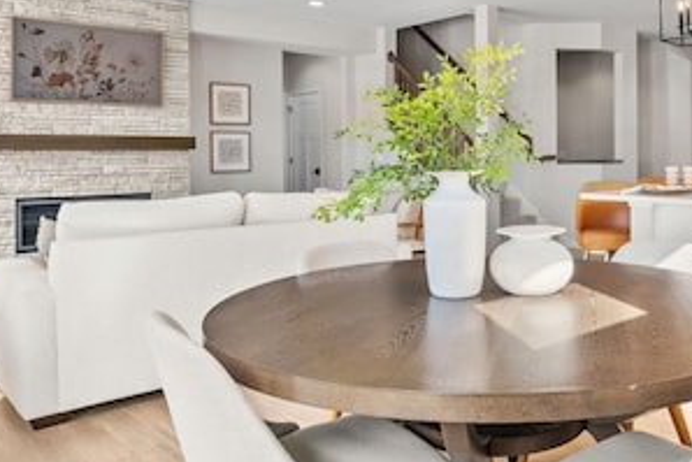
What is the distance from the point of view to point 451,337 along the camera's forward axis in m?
1.41

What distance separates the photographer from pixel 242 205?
3592 mm

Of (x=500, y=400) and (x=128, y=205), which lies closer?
(x=500, y=400)

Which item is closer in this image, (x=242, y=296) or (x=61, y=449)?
(x=242, y=296)

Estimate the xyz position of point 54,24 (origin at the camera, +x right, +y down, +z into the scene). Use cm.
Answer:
(-241, -179, 629)

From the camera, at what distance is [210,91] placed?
26.1 ft

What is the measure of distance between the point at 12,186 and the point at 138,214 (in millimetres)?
3441

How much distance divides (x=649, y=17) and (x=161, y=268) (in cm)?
593

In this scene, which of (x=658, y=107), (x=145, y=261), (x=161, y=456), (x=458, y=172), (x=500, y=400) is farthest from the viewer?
(x=658, y=107)

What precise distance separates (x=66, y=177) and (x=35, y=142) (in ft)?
1.25

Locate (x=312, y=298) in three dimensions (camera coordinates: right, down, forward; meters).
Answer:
(-0.07, 0.16, 1.85)

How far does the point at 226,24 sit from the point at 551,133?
3587 mm

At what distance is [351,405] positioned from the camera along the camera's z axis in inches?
46.8

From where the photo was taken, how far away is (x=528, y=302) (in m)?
1.68

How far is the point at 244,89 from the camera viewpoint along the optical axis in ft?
26.7

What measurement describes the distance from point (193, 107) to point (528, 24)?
12.4 ft

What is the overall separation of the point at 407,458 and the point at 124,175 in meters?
5.74

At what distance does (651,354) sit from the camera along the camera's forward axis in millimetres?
1231

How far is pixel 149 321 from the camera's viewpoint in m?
1.36

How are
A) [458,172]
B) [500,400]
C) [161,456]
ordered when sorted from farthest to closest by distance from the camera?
[161,456]
[458,172]
[500,400]

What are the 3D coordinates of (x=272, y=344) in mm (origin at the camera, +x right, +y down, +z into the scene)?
(-130, 216, 1448)

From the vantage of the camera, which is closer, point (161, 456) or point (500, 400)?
point (500, 400)

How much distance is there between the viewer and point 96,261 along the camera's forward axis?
3.16 metres
